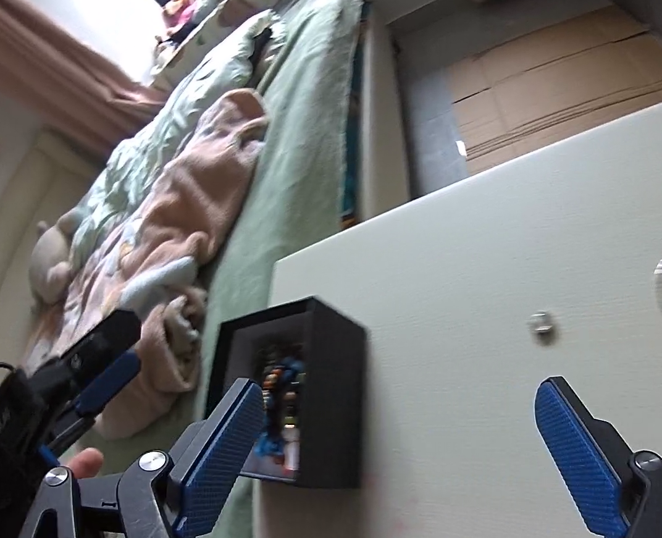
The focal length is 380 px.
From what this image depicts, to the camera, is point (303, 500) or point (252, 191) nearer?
point (303, 500)

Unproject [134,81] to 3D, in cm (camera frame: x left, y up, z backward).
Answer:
(109.6, 98.5, -166.5)

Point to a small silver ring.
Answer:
(541, 326)

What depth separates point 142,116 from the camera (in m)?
1.74

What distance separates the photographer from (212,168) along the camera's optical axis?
515mm

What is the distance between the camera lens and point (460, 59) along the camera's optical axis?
3.665 ft

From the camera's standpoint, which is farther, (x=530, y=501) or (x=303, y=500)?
(x=303, y=500)

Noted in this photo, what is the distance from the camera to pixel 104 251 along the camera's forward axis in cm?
97.9

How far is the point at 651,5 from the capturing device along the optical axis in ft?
1.79

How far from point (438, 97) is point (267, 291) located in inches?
38.82

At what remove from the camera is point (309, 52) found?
0.72 m

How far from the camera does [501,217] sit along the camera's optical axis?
23.7cm

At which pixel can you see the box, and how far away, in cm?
(333, 386), 22.5 cm

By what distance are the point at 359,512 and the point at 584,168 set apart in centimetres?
27.2

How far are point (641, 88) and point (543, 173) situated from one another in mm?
796

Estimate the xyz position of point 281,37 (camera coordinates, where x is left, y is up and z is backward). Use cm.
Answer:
(15.7, 61.2, -87.4)

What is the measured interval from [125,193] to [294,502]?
3.488 ft

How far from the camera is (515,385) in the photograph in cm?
18.2

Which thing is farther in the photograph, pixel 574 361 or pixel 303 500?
pixel 303 500
